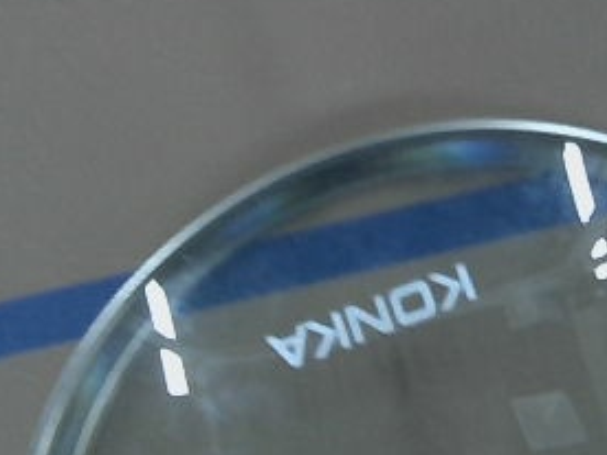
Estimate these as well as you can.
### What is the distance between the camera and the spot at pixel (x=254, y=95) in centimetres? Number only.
18.8

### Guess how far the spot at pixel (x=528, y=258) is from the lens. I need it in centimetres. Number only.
19.1

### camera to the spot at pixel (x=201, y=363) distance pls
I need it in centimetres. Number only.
19.6

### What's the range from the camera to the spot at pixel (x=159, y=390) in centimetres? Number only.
19.7

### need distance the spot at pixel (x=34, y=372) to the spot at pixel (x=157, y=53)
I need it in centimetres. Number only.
6.4

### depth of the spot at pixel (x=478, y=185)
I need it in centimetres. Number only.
19.0

